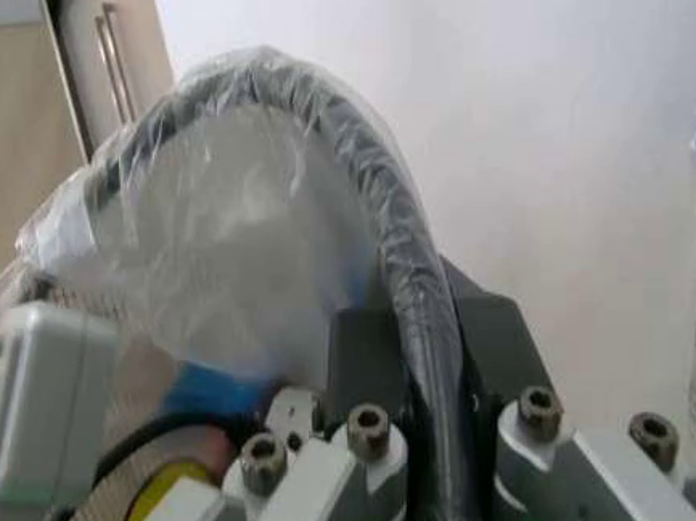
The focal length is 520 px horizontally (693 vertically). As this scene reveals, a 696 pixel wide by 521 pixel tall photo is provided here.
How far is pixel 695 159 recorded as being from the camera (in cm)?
40.1

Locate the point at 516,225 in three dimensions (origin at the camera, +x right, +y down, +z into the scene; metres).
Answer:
(0.165, -0.025, 0.512)

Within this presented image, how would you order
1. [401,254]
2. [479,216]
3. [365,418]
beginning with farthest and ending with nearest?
[479,216]
[401,254]
[365,418]

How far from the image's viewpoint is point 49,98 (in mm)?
2047

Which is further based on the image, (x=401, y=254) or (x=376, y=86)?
(x=376, y=86)

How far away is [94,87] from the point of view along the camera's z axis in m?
3.795

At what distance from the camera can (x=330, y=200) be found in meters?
0.151

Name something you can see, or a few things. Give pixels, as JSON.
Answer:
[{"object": "black rim wire", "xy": [393, 267]}]

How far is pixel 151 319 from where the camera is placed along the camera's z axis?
197mm

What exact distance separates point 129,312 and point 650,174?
40.5 centimetres

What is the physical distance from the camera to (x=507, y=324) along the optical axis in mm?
114

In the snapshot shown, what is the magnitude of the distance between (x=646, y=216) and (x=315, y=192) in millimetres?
379

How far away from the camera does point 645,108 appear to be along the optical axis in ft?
1.376

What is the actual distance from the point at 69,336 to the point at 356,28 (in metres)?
0.516

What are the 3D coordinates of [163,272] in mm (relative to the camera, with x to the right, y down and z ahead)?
(-67, 3, 191)

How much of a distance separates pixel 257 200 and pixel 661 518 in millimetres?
128

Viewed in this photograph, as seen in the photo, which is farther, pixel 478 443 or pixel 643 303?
pixel 643 303

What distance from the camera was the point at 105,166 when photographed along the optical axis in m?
0.184
